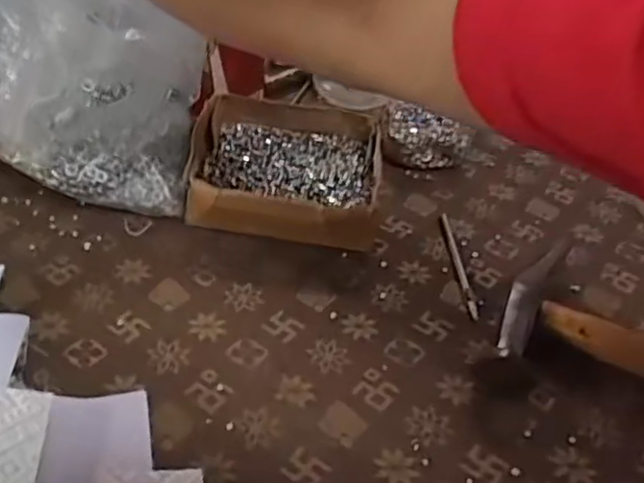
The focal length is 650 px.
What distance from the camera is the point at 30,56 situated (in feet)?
1.295

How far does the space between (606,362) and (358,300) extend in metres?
0.146

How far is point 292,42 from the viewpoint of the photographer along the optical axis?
1.050ft

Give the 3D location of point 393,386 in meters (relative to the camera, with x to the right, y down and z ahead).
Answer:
(0.040, 0.083, 0.376)

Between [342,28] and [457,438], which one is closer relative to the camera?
[342,28]

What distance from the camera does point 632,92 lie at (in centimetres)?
24.4

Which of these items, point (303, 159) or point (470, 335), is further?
point (303, 159)

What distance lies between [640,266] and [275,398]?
280mm

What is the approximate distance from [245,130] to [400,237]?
156mm

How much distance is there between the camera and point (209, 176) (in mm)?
480

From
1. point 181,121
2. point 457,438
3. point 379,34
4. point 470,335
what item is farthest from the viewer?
point 181,121

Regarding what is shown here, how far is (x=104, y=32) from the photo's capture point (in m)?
0.389

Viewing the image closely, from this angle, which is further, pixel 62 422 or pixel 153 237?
pixel 153 237

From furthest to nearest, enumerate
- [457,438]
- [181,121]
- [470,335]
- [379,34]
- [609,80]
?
[181,121]
[470,335]
[457,438]
[379,34]
[609,80]

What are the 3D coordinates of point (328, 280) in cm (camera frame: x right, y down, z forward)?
(0.3, 2.6, 43.3)

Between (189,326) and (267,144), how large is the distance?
0.191 m

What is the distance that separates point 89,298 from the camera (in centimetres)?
38.9

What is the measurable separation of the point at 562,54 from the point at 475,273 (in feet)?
0.725

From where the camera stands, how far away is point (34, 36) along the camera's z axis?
1.279ft

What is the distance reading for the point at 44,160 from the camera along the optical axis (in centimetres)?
41.8

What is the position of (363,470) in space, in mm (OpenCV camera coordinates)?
(21, 117, 334)

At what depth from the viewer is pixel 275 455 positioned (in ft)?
1.089

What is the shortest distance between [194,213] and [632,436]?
0.956 feet
